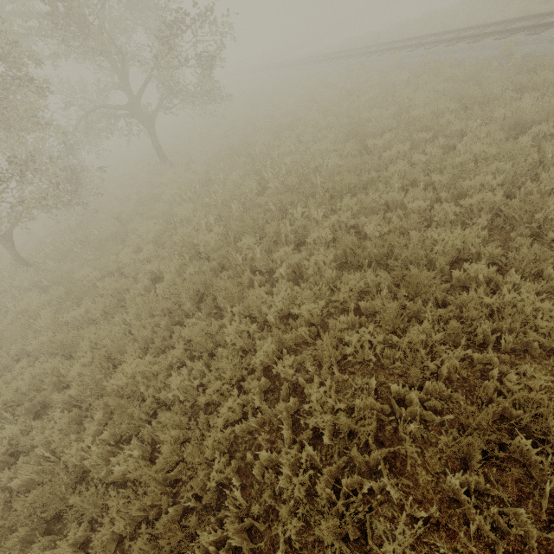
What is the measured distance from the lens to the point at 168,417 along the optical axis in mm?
4055

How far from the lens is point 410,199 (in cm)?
604

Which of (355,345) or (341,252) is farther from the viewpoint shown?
(341,252)

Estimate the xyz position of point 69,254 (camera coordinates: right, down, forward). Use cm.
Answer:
(-766, -85, 1023)

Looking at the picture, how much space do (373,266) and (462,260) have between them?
1532 mm

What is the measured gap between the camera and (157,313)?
591cm

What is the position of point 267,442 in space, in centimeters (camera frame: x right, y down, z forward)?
(-12, 225, 376)

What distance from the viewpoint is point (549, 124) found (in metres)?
6.57

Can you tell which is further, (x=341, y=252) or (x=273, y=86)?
(x=273, y=86)

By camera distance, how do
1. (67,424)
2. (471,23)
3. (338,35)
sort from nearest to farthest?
(67,424)
(471,23)
(338,35)

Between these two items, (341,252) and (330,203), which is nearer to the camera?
(341,252)

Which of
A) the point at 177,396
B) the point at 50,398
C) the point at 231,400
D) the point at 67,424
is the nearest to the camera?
the point at 231,400

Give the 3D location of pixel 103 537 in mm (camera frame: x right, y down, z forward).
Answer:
(-2075, 3111, 3312)

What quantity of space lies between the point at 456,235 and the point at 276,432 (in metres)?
4.14

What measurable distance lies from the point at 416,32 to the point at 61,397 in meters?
29.1

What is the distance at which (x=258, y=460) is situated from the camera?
342cm

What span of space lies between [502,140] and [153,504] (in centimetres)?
952

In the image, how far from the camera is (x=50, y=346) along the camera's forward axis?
600cm

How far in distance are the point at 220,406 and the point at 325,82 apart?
18.8m

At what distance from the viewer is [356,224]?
6.42 m

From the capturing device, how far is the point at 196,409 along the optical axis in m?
4.47

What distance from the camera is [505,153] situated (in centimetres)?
601
